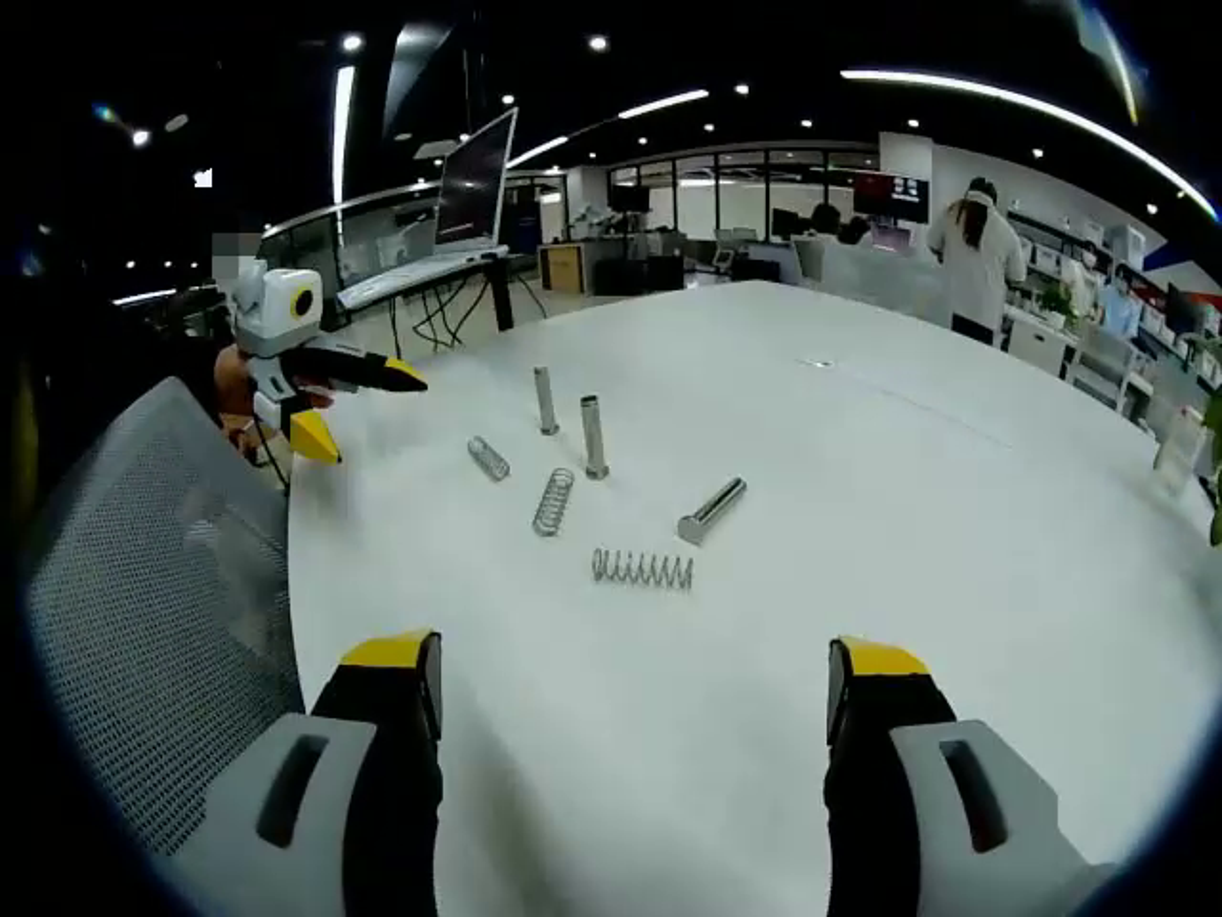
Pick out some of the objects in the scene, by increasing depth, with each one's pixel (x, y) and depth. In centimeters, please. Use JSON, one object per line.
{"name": "metal spring", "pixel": [644, 568], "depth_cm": 21.4}
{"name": "silver metal pin", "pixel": [694, 528], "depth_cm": 22.4}
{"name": "metal spring", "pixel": [554, 499], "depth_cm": 26.8}
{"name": "silver metal pin", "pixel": [596, 465], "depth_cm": 28.2}
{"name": "metal spring", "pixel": [495, 465], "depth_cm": 30.0}
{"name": "silver metal pin", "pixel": [548, 425], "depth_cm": 34.2}
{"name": "computer monitor", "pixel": [472, 178], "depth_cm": 54.4}
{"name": "computer monitor", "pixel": [896, 197], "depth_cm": 213.3}
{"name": "computer monitor", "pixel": [623, 199], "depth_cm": 394.3}
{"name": "computer monitor", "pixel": [785, 224], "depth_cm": 400.0}

